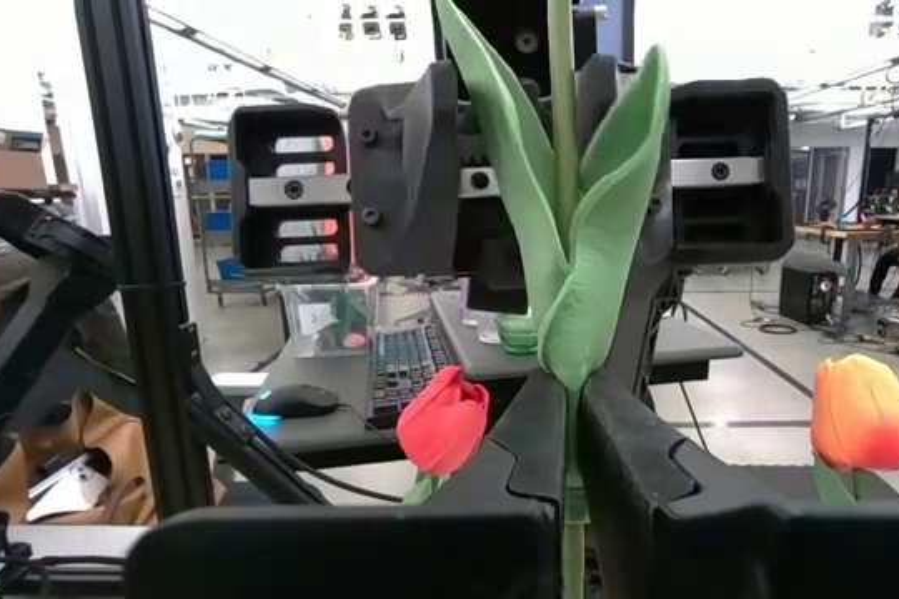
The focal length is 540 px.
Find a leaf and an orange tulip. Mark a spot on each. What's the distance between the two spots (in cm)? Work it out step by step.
Leaf: pixel (508, 122), depth ≈ 11.1 cm
Orange tulip: pixel (861, 418), depth ≈ 19.1 cm
Offset across the image ≈ 14.8 cm
Depth offset = 19.1 - 11.1 = 8.0 cm
Straight-line distance = √(offset across the image² + depth offset²) = √(14.8² + 8.0²) = 16.8 cm
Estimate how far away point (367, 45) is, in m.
4.314
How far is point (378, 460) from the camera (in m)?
0.737
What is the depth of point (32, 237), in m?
0.483
